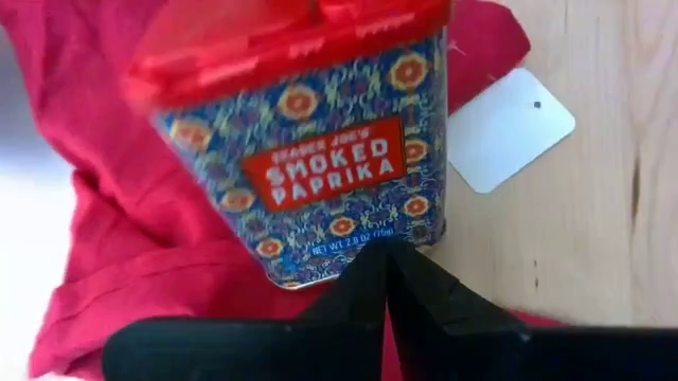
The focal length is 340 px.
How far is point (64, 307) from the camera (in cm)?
11.7
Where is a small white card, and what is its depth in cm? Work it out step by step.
Pixel: (512, 123)
Edge pixels: (454, 166), (551, 94)
Size in pixels = √((551 - 454)² + (166 - 94)²) = 121 px
Real size ≈ 5.1 cm
Distance = focal length × real size / size in pixels = 340 × 5.1 / 121 = 14.3 cm
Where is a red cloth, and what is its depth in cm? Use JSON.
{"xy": [161, 262], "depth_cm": 11.9}
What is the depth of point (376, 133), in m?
0.08
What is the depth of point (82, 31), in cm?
14.4
